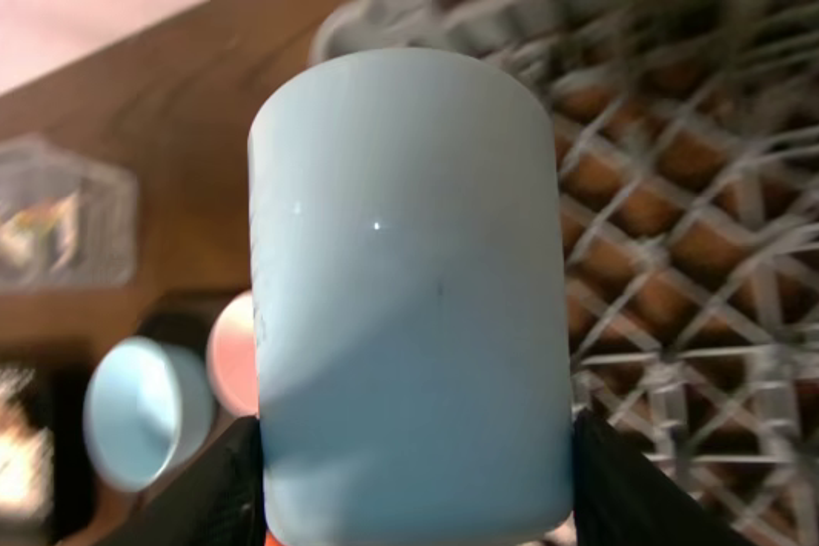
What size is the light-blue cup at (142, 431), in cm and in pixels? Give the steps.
Real span: about 12.3 cm
Opposite edges: (128, 491), (164, 345)
Apparent span = sqrt((164 - 128)^2 + (491 - 345)^2) = 150 px
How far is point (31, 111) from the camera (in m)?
0.616
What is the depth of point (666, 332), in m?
0.287
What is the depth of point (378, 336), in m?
0.076
